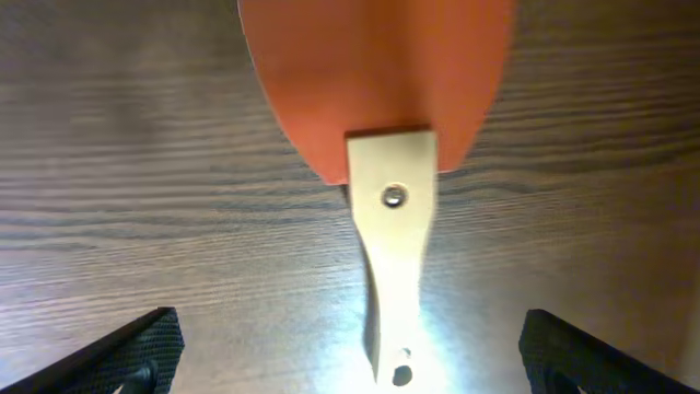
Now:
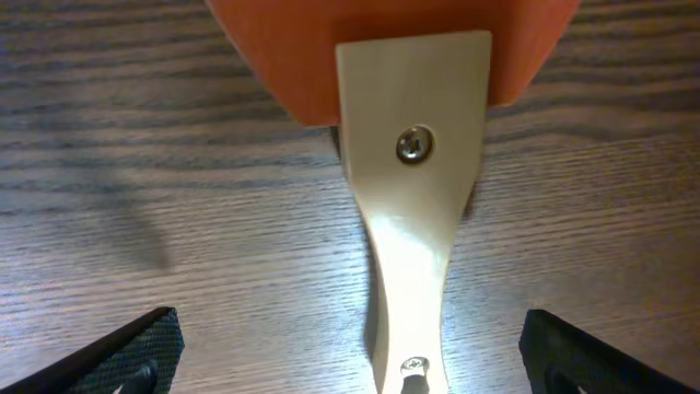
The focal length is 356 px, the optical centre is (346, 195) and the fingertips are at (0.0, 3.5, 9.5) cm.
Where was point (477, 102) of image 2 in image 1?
[430, 170]
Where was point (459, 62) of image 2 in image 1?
[418, 148]
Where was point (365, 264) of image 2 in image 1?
[367, 281]
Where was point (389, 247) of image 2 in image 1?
[382, 266]
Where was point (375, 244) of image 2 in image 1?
[371, 264]
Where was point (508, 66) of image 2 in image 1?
[447, 149]
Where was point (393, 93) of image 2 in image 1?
[380, 165]
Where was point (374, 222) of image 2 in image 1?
[371, 248]
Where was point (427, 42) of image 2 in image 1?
[399, 138]
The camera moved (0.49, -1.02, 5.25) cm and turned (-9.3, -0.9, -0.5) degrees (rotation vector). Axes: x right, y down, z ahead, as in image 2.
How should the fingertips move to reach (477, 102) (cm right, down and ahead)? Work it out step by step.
Match in image 1: (430, 170)
Lens distortion: small
Corrected for the turn = (430, 170) rotated by (9.3, 0.9, 0.5) degrees = (439, 111)
Parallax in x = 439 - 477 = -38 px
Pixels from centre = 439 - 346 = 93 px
Depth = (focal length * move right - pixels from centre * move ahead) / parallax = (356 * 0.49 - 93 * 5.25) / (-38) = (174.44 - 488.25) / (-38) = -313.81 / (-38) = 8.3 cm
Right of the camera = (x - centre x) * depth / focal length = (477 - 346) * 8.3 / 356 = 3.1 cm
Down from the camera = (y - centre y) * depth / focal length = (102 - 195) * 8.3 / 356 = -2.2 cm
Offset = (right, down, depth) - fingertips = (3.1, -2.2, 8.3) - (0.0, 3.5, 9.5) = (3.1, -5.7, -1.2) cm
Between the fingers? no
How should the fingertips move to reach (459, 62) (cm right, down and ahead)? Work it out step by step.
Match in image 1: (418, 148)
Lens distortion: small
Corrected for the turn = (418, 148) rotated by (9.3, 0.9, 0.5) degrees = (427, 88)
Parallax in x = 427 - 459 = -32 px
Pixels from centre = 427 - 346 = 81 px
Depth = (focal length * move right - pixels from centre * move ahead) / parallax = (356 * 0.49 - 81 * 5.25) / (-32) = (174.44 - 425.25) / (-32) = -250.81 / (-32) = 7.8 cm
Right of the camera = (x - centre x) * depth / focal length = (459 - 346) * 7.8 / 356 = 2.5 cm
Down from the camera = (y - centre y) * depth / focal length = (62 - 195) * 7.8 / 356 = -2.9 cm
Offset = (right, down, depth) - fingertips = (2.5, -2.9, 7.8) - (0.0, 3.5, 9.5) = (2.5, -6.4, -1.7) cm
Between the fingers? no
